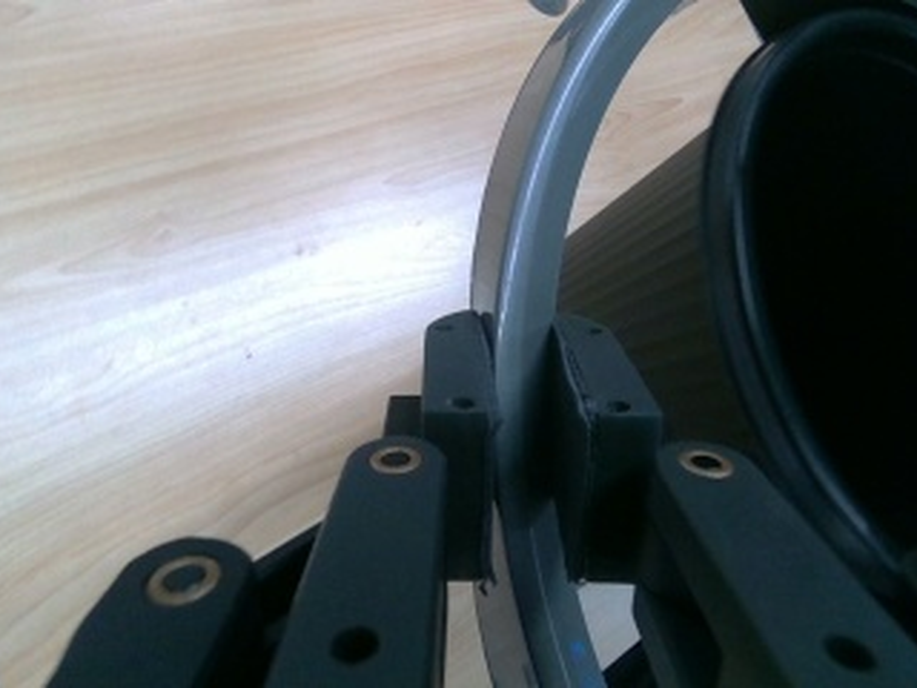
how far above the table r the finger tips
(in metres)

Approx. 0.31 metres

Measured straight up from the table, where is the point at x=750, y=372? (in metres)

Approx. 0.27 metres

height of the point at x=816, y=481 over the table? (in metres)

Approx. 0.28 metres

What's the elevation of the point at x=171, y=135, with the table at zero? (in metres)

Approx. 0.00 metres

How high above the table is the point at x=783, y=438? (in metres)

Approx. 0.27 metres

